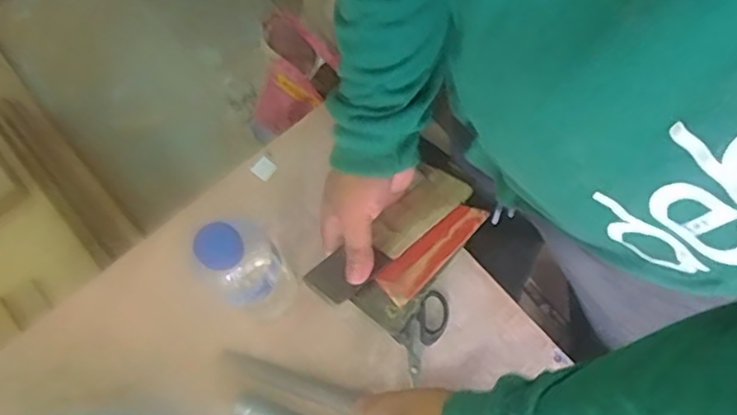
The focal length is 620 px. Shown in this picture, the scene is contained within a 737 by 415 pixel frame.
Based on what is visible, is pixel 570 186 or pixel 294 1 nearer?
pixel 570 186

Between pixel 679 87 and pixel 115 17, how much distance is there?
3.916 feet

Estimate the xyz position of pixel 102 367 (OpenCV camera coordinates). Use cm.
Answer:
(-24.4, 14.7, 57.2)

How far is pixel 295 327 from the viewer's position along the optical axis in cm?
58.4

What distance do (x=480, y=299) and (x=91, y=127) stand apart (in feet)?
2.922

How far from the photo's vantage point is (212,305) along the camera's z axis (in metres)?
0.584

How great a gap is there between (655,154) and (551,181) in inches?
3.19

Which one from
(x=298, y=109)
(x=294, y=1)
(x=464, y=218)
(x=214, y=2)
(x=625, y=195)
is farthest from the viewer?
(x=294, y=1)

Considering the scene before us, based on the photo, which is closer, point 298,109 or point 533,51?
point 533,51

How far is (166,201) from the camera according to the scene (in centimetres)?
118.4

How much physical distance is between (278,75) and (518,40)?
32.15 inches

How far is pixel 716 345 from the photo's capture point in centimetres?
31.8

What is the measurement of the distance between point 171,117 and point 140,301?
724 millimetres

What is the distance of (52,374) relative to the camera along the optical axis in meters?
0.570

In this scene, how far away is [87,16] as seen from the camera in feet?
3.904

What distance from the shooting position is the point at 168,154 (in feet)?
4.007

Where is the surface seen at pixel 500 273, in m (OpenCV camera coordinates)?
(0.202, 0.100, 0.938)

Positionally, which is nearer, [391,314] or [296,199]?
[391,314]

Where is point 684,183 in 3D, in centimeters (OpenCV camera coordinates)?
(13.4, -1.0, 26.2)

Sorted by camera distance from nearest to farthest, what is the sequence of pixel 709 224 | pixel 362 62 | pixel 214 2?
pixel 709 224
pixel 362 62
pixel 214 2

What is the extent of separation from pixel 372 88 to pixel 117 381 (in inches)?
14.07

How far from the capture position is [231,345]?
1.892 feet

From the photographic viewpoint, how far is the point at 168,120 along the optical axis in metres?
1.232
